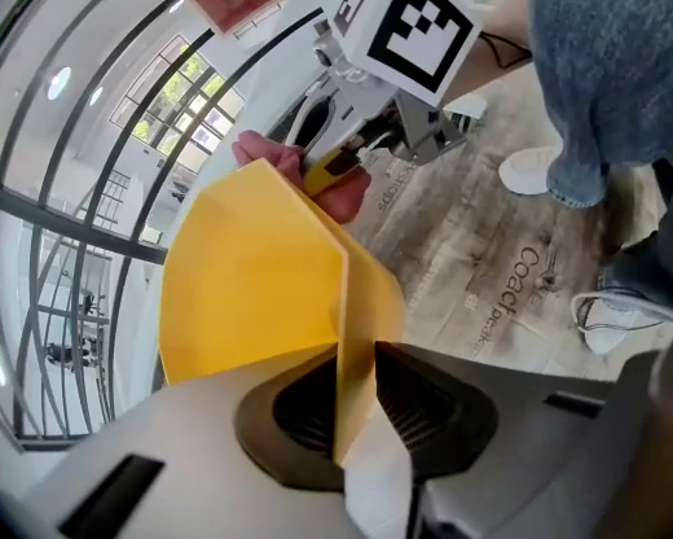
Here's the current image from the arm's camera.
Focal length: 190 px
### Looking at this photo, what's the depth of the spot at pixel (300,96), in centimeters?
53.4 cm.

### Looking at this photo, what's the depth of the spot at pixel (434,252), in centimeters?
33.3 cm.

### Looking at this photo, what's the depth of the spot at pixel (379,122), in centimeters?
11.6 cm.

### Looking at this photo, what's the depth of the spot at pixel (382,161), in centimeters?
41.8 cm.

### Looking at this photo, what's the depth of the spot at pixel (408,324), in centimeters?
33.3 cm.

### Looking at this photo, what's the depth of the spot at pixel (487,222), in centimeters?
29.3 cm.

